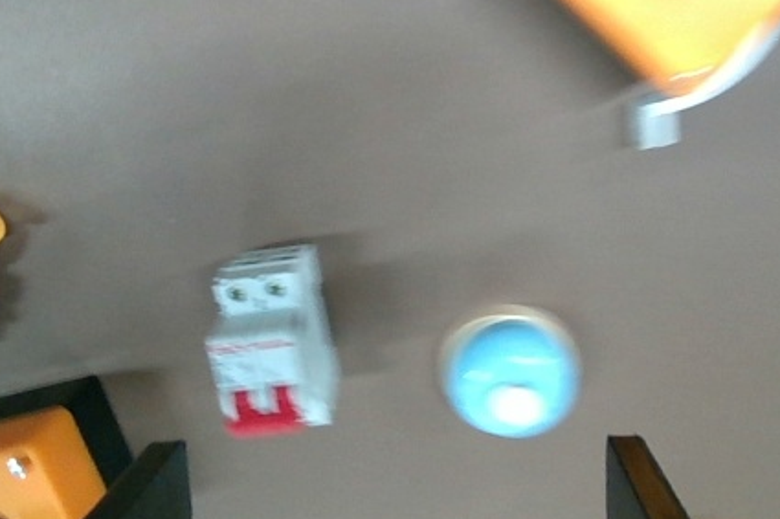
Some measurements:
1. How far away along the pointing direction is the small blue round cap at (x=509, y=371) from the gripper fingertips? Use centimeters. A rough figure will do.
Still 17 centimeters.
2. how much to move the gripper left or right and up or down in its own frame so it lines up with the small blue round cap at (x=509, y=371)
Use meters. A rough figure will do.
It's 0.04 meters right and 0.04 meters down.
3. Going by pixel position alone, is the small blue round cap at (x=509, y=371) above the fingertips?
Yes.
